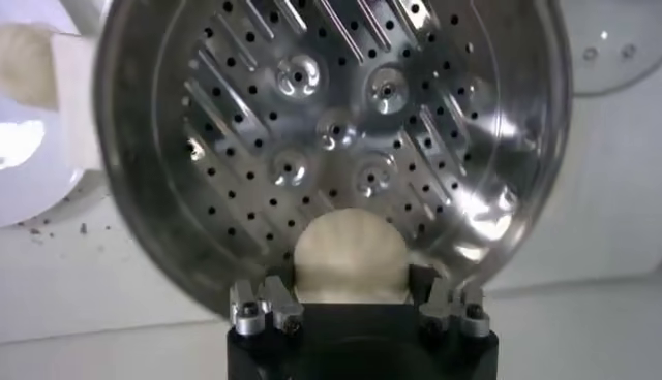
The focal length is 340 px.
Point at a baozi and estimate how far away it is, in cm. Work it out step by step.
Location: (350, 255)
Opposite edges: (294, 256), (409, 256)
Apparent size = 409 - 294 = 115 px
Real size ≈ 7.6 cm
Depth = focal length * real size / apparent size = 340 * 7.6 / 115 = 22.5 cm
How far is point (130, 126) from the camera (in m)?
0.215
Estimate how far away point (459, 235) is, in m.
0.276
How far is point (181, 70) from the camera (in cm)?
23.8
